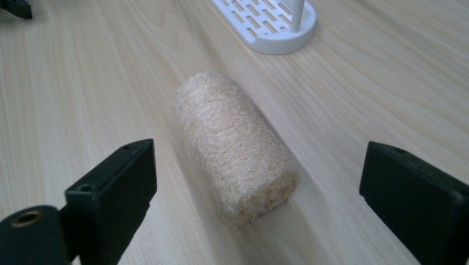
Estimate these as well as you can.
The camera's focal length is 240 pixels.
I need the length of the loofah at x=236, y=151.
A: 0.187 meters
B: 0.395 meters
C: 0.089 meters
D: 0.831 meters
C

Estimate the distance from the camera to the white slotted rack at x=264, y=25.
A: 0.356 meters
B: 0.563 meters
C: 0.226 meters
C

I'd like the distance from the camera to the loofah at x=236, y=151.
A: 0.114 meters
B: 0.199 meters
A

0.02 meters of clearance, enough for the loofah at x=236, y=151?
A: Yes
B: No
B

